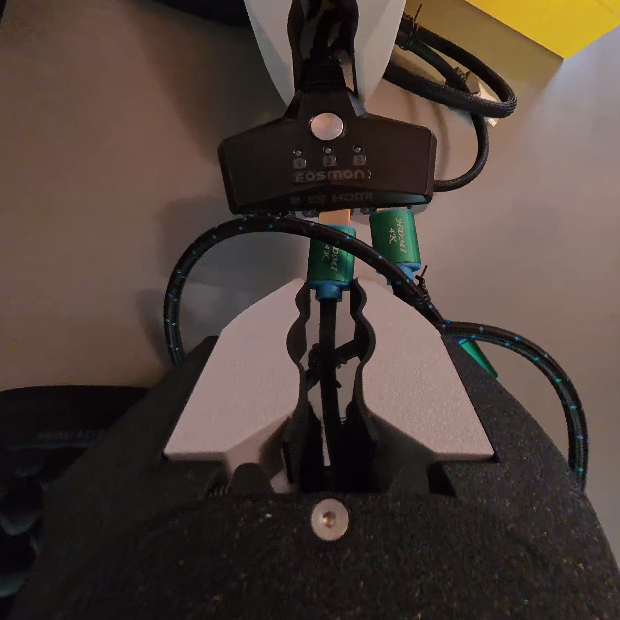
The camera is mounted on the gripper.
Q: Is the switch at pixel <326, 162> more distant from the camera than 200 mm? Yes or no?
A: no
Q: Where along the depth axis is the green HDMI plug at pixel <330, 251>, counting from the camera, in millimetres? Leave out the unit.
A: 128
Q: quick q: the point at <515, 244> farther from cam than the point at <399, 267>? Yes or no?
A: yes
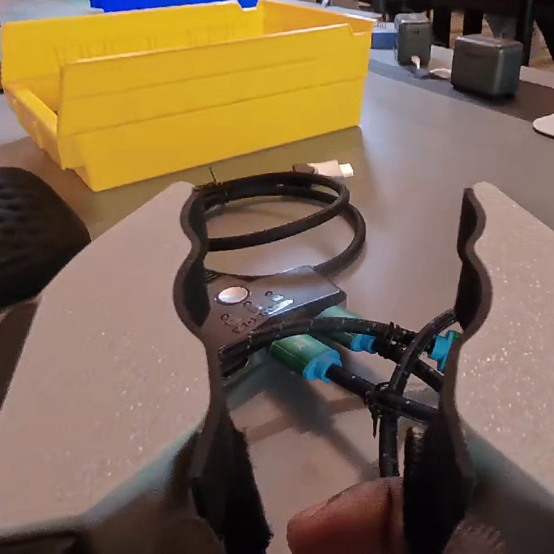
Q: Is the flat black HDMI switch at pixel <276, 302> more distant from the camera than 210 mm? Yes or no?
A: yes
Q: Where along the depth axis is the point at <190, 532>, counting from the camera, in millimetres? Leave out the unit.
A: 69
Q: quick q: the point at <108, 221> farther from cam than the point at <181, 21>? Yes or no?
A: no
